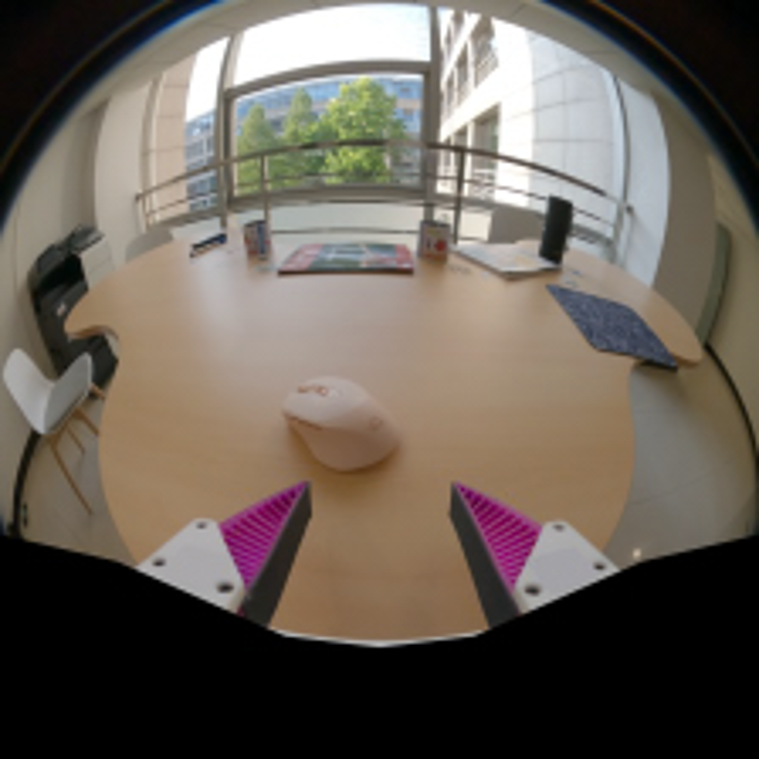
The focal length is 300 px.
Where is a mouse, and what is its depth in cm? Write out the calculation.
Position in the image: (343, 428)
Opposite edges: (311, 448), (370, 397)
Span in pixels = √((370 − 311)² + (448 − 397)²) = 78 px
Physical span ≈ 6.4 cm
Distance = focal length × physical span ÷ span in pixels = 300 × 6.4 ÷ 78 = 24.6 cm
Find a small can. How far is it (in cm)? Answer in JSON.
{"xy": [432, 235], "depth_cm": 57.9}
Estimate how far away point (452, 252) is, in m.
0.68
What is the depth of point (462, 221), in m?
1.76
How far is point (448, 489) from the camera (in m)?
0.22
